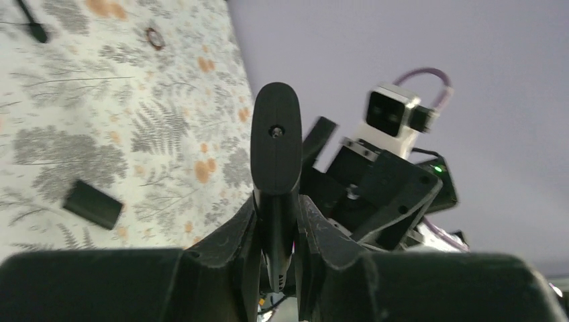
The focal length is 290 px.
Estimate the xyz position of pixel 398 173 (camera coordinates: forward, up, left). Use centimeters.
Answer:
(25.7, -0.8, -10.1)

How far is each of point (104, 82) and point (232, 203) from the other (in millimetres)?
349

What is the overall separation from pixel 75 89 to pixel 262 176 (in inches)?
15.39

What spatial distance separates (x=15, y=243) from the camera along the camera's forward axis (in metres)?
0.27

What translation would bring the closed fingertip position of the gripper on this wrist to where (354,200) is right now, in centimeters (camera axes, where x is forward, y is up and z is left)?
(12.7, -1.7, -6.8)

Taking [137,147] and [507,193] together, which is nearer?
[137,147]

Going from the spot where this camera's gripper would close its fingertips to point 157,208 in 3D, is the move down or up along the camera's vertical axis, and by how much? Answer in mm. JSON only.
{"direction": "down", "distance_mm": 50}

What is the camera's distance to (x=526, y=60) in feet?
2.31

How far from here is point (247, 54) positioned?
91.0 centimetres

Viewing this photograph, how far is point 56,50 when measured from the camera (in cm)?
34.8

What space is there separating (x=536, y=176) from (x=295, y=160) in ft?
3.04

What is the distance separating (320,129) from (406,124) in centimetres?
8.2

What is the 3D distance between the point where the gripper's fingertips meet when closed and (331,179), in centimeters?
14.8

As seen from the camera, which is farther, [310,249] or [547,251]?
[547,251]

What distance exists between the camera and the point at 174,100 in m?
0.54

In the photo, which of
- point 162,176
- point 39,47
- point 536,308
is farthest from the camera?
point 162,176

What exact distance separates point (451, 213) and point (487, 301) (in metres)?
0.91

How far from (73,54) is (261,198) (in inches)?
16.38

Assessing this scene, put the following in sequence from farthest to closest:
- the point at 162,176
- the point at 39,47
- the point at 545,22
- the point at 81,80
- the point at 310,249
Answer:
the point at 545,22, the point at 162,176, the point at 81,80, the point at 39,47, the point at 310,249

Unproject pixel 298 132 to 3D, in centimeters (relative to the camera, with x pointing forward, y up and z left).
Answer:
(8.4, 0.9, -0.4)

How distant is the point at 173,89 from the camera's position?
543 millimetres

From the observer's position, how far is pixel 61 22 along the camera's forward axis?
36.1 centimetres

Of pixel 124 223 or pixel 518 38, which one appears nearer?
pixel 124 223

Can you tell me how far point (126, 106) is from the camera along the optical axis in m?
0.43

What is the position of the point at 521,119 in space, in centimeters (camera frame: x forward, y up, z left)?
(72.9, 11.5, -60.2)

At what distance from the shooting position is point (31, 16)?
1.018 ft

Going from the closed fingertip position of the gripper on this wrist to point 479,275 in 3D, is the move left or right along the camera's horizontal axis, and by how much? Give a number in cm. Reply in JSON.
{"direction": "right", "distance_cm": 2.4}
